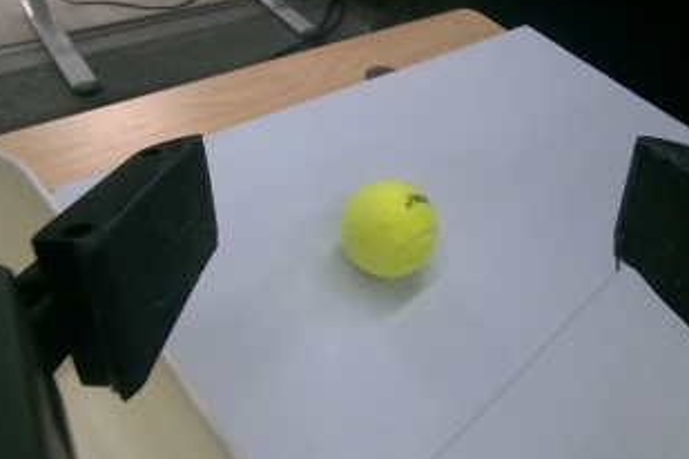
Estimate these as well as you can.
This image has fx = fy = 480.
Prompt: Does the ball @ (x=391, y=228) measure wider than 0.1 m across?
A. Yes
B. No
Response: B

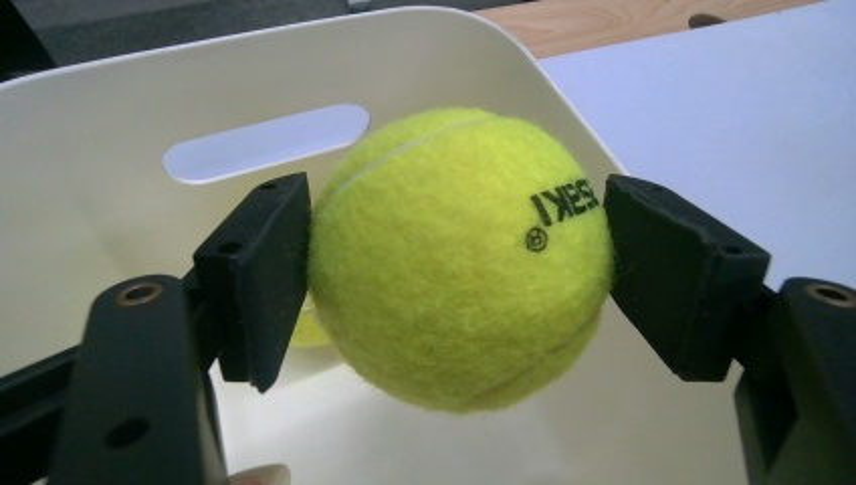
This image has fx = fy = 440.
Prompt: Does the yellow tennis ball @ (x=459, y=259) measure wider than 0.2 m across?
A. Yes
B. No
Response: B

